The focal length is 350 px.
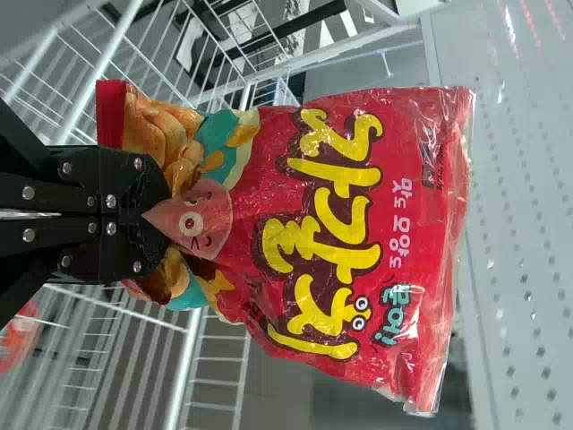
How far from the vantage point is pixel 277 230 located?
0.502 ft

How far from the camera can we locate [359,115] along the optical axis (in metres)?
0.17

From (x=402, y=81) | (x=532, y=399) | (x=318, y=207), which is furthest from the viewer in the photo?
(x=402, y=81)

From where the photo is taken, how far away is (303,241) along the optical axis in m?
0.15

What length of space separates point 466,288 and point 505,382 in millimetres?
85

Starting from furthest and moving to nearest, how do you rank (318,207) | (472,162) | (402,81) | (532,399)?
1. (402,81)
2. (472,162)
3. (532,399)
4. (318,207)

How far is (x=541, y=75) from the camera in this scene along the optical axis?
419mm

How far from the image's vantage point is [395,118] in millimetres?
168

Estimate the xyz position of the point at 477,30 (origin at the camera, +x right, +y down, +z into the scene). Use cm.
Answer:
(26.7, -26.0, 49.8)

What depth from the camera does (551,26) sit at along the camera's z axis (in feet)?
1.47

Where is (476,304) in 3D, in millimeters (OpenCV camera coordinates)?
(178, 88, 336)

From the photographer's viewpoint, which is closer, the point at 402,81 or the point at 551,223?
the point at 551,223

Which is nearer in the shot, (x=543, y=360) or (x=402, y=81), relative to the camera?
(x=543, y=360)

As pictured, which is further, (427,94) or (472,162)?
(472,162)

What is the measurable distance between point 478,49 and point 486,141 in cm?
16.1

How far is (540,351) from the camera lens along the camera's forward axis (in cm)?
29.7

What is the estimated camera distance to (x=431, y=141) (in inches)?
6.60

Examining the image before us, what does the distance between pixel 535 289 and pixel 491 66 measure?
0.30 m

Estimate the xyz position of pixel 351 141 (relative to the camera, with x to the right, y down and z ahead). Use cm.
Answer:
(2.8, -3.3, 16.2)

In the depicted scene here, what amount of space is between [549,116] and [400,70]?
1632 mm

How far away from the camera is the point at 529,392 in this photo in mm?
288

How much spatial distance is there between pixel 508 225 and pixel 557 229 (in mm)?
41

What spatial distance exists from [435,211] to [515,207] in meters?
0.26
